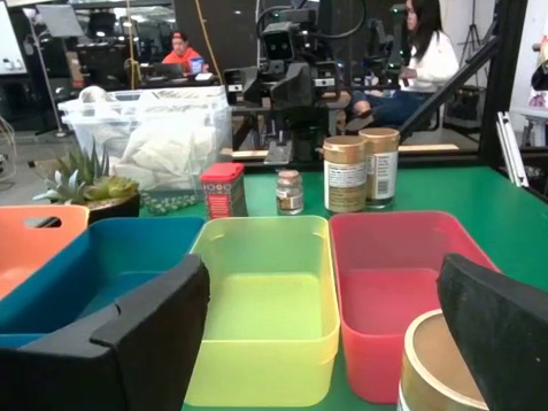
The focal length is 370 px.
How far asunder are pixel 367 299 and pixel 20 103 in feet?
13.557

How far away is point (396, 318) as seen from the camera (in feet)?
1.166

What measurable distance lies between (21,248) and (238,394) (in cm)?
35.9

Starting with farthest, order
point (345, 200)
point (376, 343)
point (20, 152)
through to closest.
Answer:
point (20, 152)
point (345, 200)
point (376, 343)

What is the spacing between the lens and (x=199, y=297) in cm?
9.5

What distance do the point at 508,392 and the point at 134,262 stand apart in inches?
17.32

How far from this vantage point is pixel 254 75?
21.31 inches

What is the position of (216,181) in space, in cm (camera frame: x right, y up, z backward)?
(-7.6, 3.1, -50.3)

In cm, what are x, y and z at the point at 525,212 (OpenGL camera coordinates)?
(38.4, -1.1, -54.9)

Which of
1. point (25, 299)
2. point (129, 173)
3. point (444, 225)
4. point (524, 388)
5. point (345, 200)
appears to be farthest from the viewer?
point (129, 173)

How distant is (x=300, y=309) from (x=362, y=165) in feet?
0.773

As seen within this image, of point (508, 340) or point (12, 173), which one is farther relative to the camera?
point (12, 173)

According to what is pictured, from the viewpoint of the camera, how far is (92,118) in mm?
584

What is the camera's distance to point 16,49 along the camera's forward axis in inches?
129.77

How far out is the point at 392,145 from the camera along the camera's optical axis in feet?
1.787

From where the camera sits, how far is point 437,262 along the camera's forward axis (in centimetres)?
41.6

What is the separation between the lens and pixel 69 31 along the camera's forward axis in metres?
3.117

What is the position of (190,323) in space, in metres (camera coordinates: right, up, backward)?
(-0.020, -0.028, -0.089)

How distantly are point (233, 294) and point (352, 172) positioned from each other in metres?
0.234

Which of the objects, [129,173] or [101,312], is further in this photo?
[129,173]

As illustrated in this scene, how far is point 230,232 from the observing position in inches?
15.77

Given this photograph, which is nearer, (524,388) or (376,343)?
(524,388)

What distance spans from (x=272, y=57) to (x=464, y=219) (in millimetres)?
368
